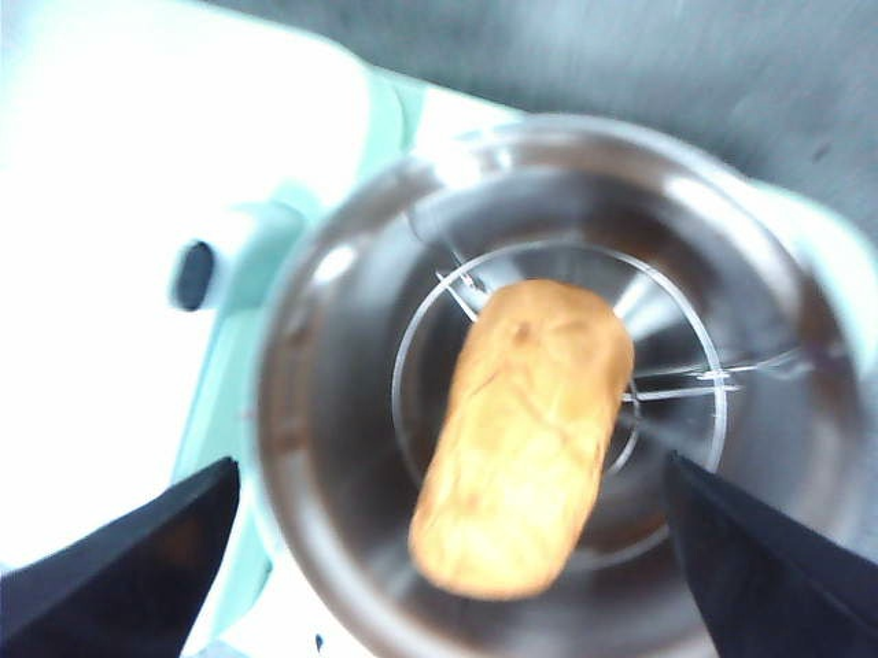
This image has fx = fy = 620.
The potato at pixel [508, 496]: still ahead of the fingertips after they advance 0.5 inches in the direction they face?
yes
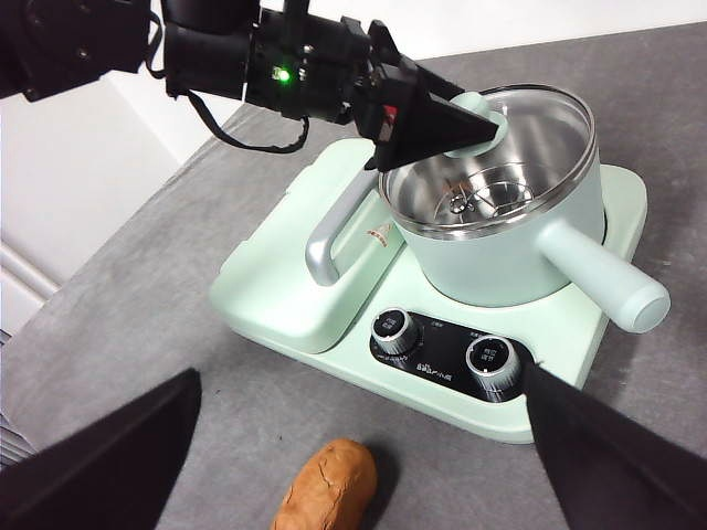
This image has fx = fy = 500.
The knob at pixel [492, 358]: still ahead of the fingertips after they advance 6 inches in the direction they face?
yes
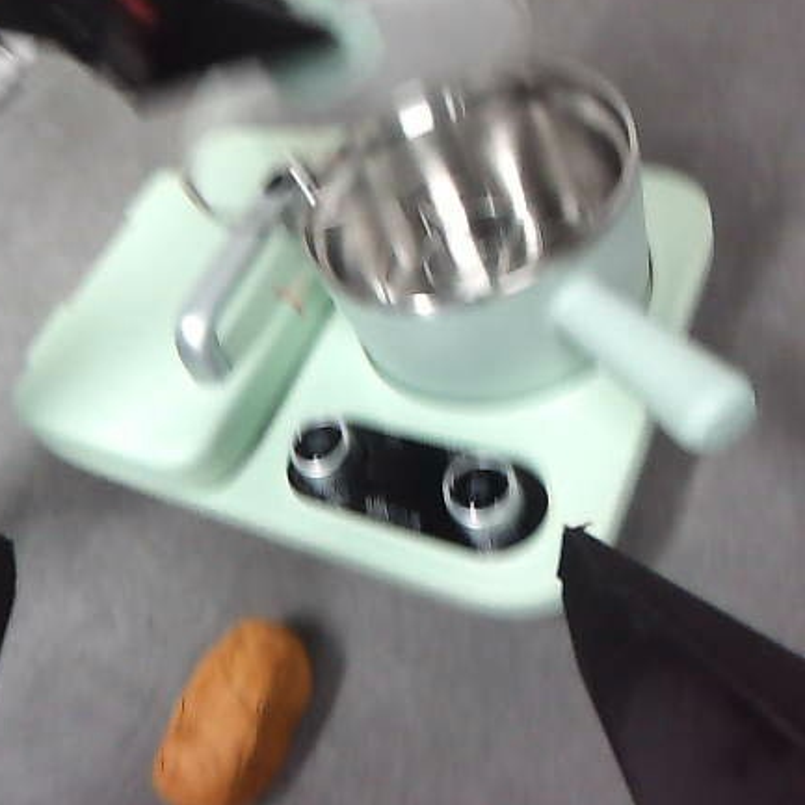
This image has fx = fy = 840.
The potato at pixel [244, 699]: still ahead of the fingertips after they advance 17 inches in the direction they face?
no
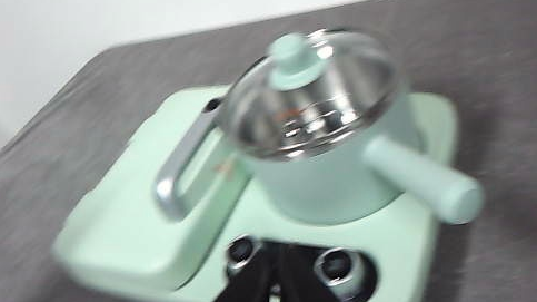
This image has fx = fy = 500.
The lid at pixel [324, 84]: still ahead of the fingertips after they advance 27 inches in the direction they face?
no
